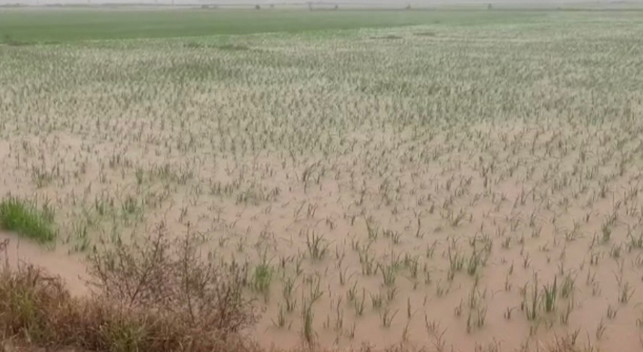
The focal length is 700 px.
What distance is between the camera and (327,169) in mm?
6474

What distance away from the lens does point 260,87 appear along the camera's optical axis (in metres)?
11.9

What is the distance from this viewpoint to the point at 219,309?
3439 mm

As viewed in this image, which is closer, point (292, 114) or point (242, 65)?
point (292, 114)

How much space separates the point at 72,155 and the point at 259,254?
11.3ft

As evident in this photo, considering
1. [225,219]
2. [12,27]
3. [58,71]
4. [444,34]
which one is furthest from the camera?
[12,27]

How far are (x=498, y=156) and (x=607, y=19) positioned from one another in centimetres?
3817

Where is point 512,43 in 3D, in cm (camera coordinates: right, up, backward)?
(620, 432, -2234)

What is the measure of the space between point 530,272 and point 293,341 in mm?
1613

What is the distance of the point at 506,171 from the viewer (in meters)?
6.32

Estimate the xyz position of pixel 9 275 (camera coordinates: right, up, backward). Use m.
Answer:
(-1.62, -0.52, -3.73)

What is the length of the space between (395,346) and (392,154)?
3.79 meters

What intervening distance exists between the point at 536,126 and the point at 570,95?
2774 mm

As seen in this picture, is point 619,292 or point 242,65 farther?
point 242,65

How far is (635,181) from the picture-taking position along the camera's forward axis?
5.95m

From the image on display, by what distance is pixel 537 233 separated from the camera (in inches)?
191

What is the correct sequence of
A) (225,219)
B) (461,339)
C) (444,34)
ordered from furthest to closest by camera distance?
(444,34)
(225,219)
(461,339)

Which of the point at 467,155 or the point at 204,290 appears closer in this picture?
the point at 204,290

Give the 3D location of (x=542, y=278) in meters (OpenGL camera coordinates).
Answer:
(1.33, -0.62, -4.15)

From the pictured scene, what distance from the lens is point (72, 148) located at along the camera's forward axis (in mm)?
7507

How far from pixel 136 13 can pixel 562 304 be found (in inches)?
2439

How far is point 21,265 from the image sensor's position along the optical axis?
14.3ft

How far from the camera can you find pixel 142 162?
22.6 feet
